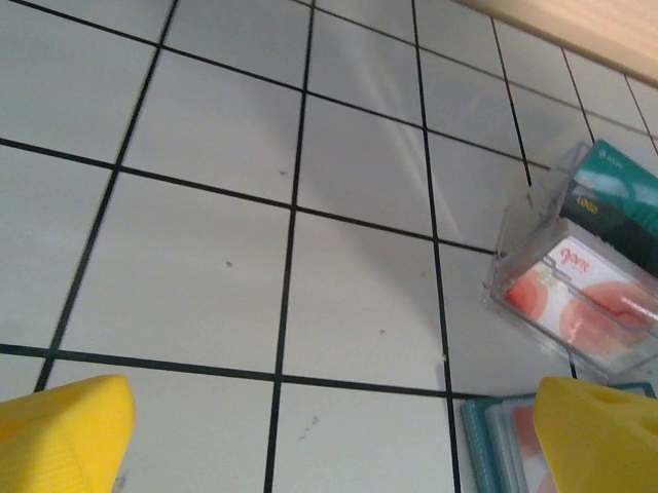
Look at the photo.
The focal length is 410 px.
(1) Ranking the spot at (417, 274) and the spot at (441, 147) by distance from the camera, which comes out farther?
Solution: spot at (441, 147)
(2) Is the spot at (617, 367) at a shallower depth than the spot at (257, 232)? Return a boolean.
Solution: False
(3) Could you figure out which of the spot at (55, 228) and the spot at (506, 64) is farther away?
Solution: spot at (506, 64)
(4) Give me the depth of the spot at (213, 227). In meters, please. No need to be exact. Just the number.
Solution: 0.22
